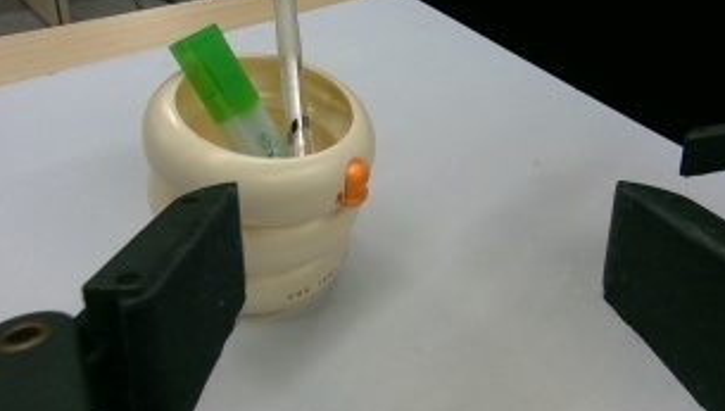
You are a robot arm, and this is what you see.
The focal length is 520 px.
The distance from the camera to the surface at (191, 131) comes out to 20.2cm.
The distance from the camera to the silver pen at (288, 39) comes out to 24.4cm.
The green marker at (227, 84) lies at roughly 22.8cm from the camera.
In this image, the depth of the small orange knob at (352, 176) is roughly 21.4cm.
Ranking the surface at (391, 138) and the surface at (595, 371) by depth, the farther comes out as the surface at (391, 138).
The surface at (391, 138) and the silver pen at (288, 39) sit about 16.3cm from each other.
